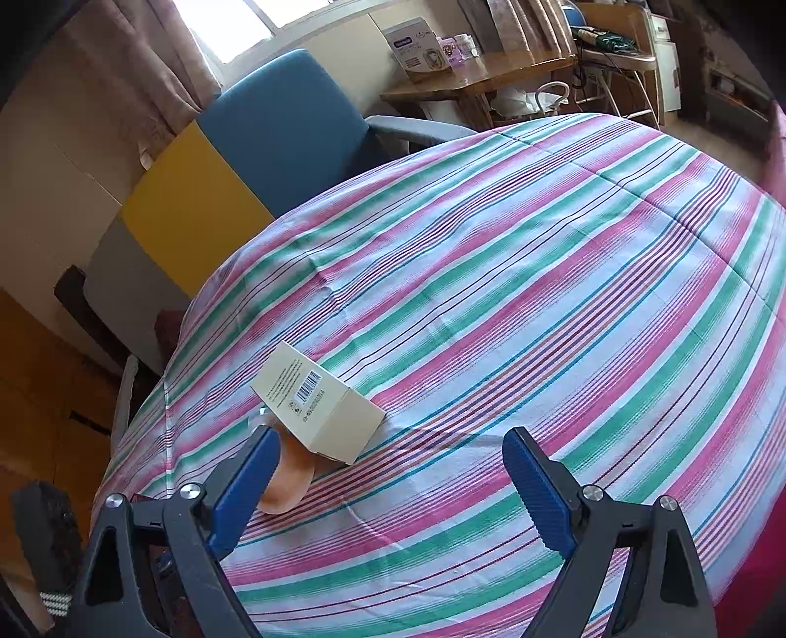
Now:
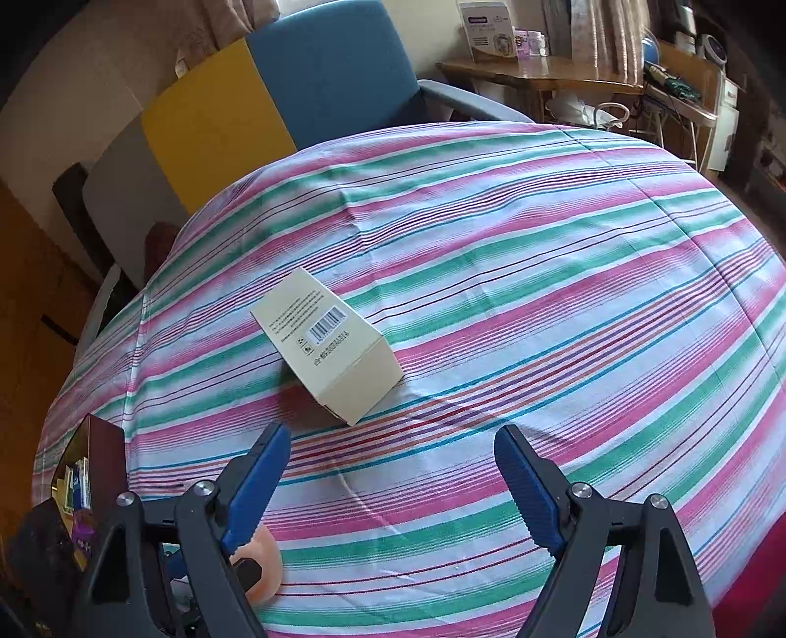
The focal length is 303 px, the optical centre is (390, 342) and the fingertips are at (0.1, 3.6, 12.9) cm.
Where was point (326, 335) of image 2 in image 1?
[308, 395]
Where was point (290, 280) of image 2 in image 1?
[276, 354]
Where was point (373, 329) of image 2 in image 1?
[342, 383]
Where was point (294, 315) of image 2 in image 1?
[283, 384]
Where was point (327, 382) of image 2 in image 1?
[314, 434]
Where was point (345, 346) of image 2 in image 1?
[323, 403]
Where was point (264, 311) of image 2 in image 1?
[261, 384]
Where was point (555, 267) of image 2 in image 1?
[506, 279]
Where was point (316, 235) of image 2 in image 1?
[297, 303]
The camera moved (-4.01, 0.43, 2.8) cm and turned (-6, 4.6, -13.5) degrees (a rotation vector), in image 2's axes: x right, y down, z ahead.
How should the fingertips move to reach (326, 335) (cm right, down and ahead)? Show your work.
Same point in image 1: (308, 395)
Lens distortion: too large to triangulate
Depth ≈ 16.8 cm
Right of the camera = (x - centre x) * depth / focal length = (326 - 390) * 16.8 / 303 = -3.5 cm
Down from the camera = (y - centre y) * depth / focal length = (335 - 342) * 16.8 / 303 = -0.4 cm
From the fingertips = (right, down, depth) - fingertips = (-3.5, -0.4, 16.8) - (0.1, 3.6, 12.9) = (-3.6, -4.0, 3.9) cm
Between the fingers? no
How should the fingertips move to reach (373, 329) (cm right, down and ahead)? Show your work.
Same point in image 1: (342, 383)
Lens distortion: small
Corrected for the turn = (342, 383) rotated by (6, -4.6, 13.5) degrees = (313, 336)
Shift in x = 313 - 373 = -60 px
Pixels from centre = 313 - 390 = -77 px
Depth = (focal length * move right - pixels from centre * move ahead) / shift = (303 * (-4.01) - (-77) * 2.8) / (-60) = (-1215.03 - (-215.6)) / (-60) = -999.43 / (-60) = 16.7 cm
Right of the camera = (x - centre x) * depth / focal length = (373 - 390) * 16.7 / 303 = -0.9 cm
Down from the camera = (y - centre y) * depth / focal length = (329 - 342) * 16.7 / 303 = -0.7 cm
From the fingertips = (right, down, depth) - fingertips = (-0.9, -0.7, 16.7) - (0.1, 3.6, 12.9) = (-1.0, -4.3, 3.8) cm
Between the fingers? no
